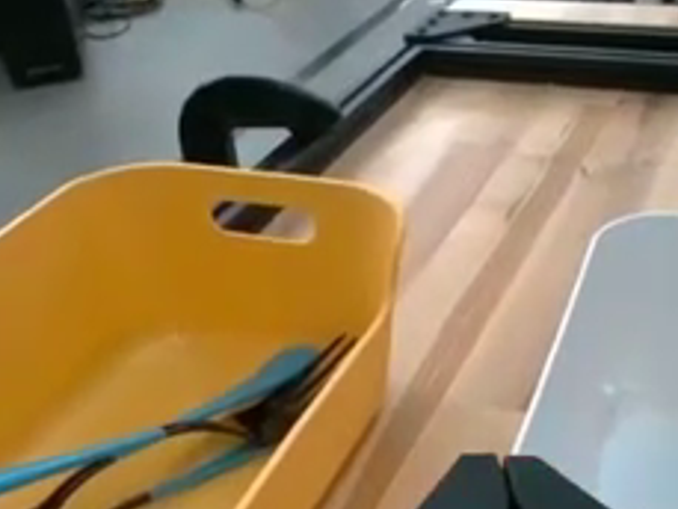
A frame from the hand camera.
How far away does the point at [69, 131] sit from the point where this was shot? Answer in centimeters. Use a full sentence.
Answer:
The z-distance from the camera to the point at [69, 131] is 312.7 cm.
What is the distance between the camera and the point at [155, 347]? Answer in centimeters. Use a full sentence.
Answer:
The point at [155, 347] sits 41.3 cm from the camera.
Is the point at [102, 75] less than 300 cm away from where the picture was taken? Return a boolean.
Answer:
False
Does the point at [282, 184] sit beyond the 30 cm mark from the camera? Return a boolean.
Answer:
True
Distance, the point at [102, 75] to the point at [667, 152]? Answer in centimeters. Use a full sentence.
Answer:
The Euclidean distance from the point at [102, 75] to the point at [667, 152] measures 322.7 cm.
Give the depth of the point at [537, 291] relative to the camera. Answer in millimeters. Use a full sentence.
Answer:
Along the camera's viewing axis, the point at [537, 291] is 431 mm out.
